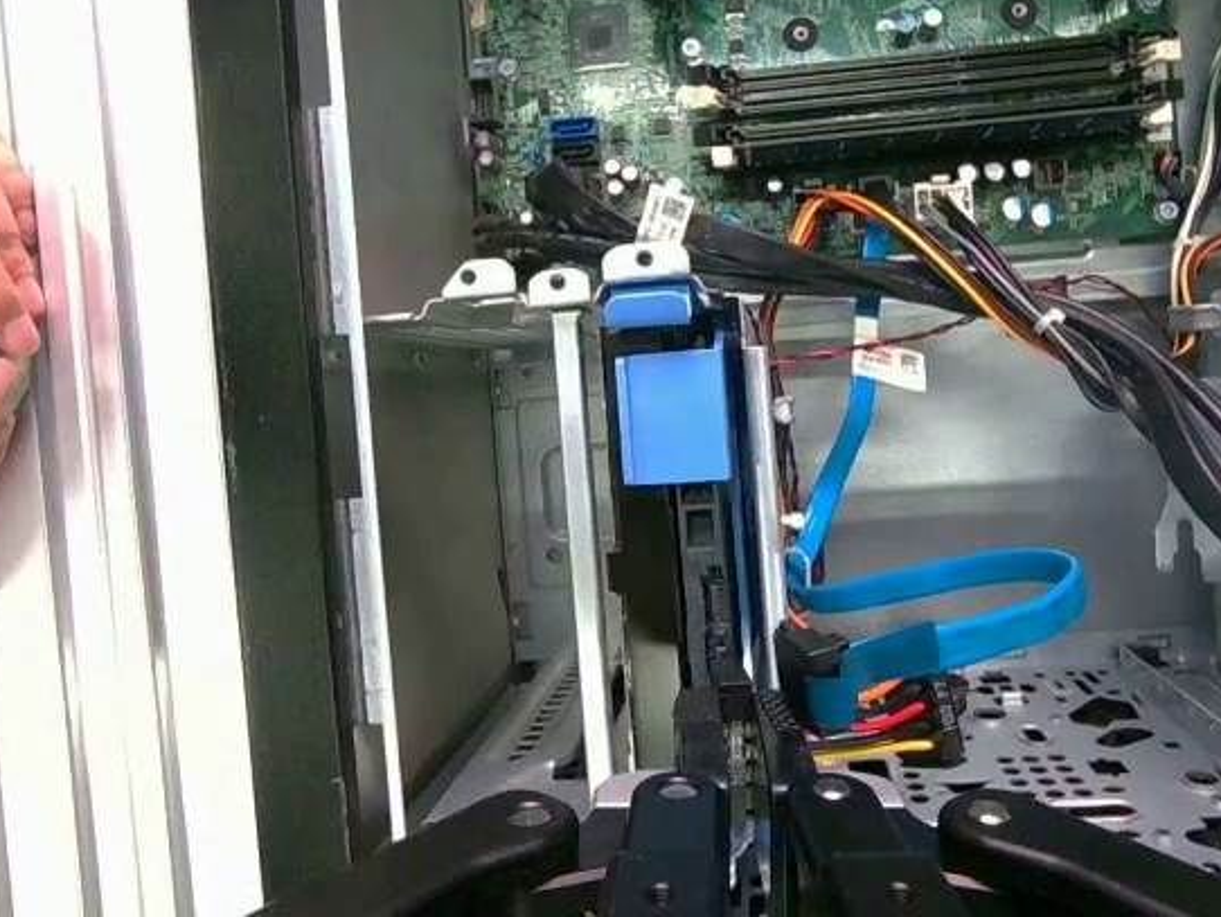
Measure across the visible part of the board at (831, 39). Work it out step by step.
True span ≈ 20.3 cm
Endpoints: (469, 39), (1044, 39)
Apparent span = 1044 − 469 = 575 px
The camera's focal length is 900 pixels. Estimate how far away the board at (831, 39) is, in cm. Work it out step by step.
Depth = focal length × true span / apparent span = 900 × 20.3 / 575 = 31.8 cm
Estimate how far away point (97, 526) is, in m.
0.361
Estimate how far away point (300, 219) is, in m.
0.170
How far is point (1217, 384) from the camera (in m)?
0.262
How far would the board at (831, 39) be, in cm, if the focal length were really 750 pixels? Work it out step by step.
Depth = focal length × true span / apparent span = 750 × 20.3 / 575 = 26.5 cm
